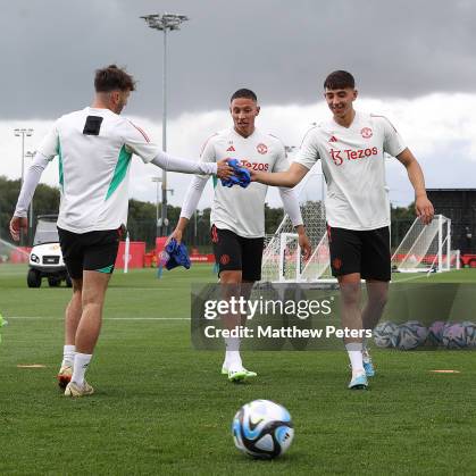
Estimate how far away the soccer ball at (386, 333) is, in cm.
1161.7
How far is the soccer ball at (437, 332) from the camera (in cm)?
1141.4
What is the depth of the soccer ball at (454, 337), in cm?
1143.0
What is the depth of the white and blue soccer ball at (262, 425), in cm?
533.2
